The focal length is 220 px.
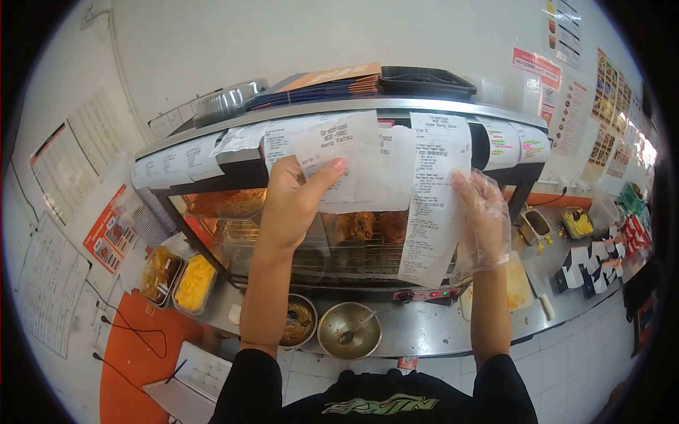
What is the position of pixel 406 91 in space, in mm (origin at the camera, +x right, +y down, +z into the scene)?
(111, -194, 292)

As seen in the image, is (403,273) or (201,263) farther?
(201,263)

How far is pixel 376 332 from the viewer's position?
63.4 centimetres

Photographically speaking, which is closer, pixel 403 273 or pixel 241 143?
pixel 241 143

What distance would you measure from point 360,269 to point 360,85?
542mm

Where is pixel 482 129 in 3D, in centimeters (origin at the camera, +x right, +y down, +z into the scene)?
(20.5, -11.7, 23.6)

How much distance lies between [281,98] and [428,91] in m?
0.232

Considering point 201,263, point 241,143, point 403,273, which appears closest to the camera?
point 241,143

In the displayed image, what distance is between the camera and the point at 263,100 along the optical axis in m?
0.310

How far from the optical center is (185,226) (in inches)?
20.28

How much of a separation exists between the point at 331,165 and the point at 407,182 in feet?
0.250

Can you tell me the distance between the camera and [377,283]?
0.646m

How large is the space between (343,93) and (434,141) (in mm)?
151

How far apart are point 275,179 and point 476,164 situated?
0.264 meters

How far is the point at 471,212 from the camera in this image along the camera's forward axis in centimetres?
21.7

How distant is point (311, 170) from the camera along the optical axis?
0.678 ft

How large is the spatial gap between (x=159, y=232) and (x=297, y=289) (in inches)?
35.58

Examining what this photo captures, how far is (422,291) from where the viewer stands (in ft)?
2.095

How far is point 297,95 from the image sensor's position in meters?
0.299

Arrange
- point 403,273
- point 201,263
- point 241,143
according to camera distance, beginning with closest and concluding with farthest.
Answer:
point 241,143 → point 403,273 → point 201,263

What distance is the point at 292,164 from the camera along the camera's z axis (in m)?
0.196

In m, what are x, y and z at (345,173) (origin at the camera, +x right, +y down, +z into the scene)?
(0.009, -0.041, 0.217)
